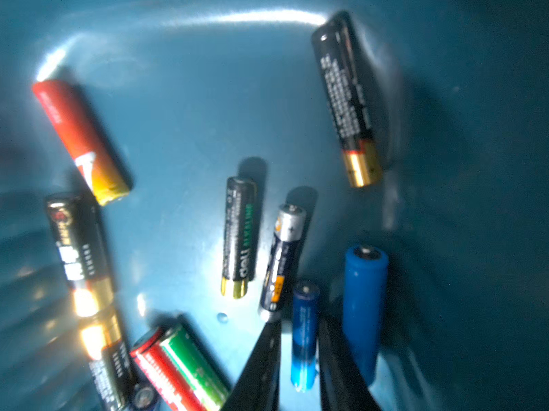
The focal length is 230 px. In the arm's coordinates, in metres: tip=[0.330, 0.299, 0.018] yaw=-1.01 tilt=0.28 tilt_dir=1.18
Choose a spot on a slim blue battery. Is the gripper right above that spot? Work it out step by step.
Slim blue battery: at (304, 341)
Spot straight below the gripper: (289, 333)
Error right in the picture ≈ 0.007 m
Error up in the picture ≈ 0.004 m
Picture right, in the arm's axes = (cos(yaw), sin(yaw)) = (cos(-1.01), sin(-1.01)) = (0.532, -0.847)
Picture up, in the arm's axes = (-sin(yaw), cos(yaw)) = (0.847, 0.532)
Move = error right × picture right + error up × picture up = 0.007 × (0.532, -0.847) + 0.004 × (0.847, 0.532) = (0.007, -0.004) m
Goal = tip + move = (0.330, 0.299) + (0.007, -0.004) = (0.337, 0.295) m
Distance to move = √(0.007² + (-0.004)²) = 0.008 m
Lined up (within 0.02 m)? 0.008 < 0.02, so yes
